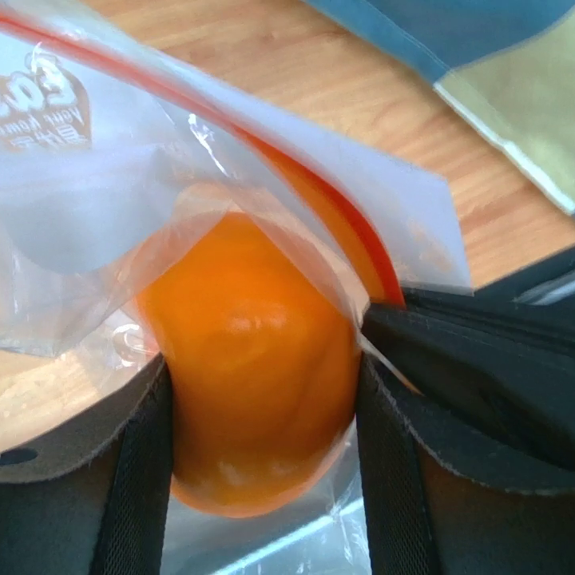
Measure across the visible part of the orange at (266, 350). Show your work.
Actual size ≈ 5.0 cm
Opposite edges: (174, 440), (323, 295)
Size in pixels = √((323 − 174)² + (440 − 295)²) = 208 px
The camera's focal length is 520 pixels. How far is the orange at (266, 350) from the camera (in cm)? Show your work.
Distance = focal length × actual size / size in pixels = 520 × 5.0 / 208 = 12.5 cm
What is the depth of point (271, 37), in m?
0.376
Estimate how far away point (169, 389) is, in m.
0.125
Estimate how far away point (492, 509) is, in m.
0.059
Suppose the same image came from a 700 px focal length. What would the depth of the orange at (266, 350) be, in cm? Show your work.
Distance = focal length × actual size / size in pixels = 700 × 5.0 / 208 = 16.8 cm
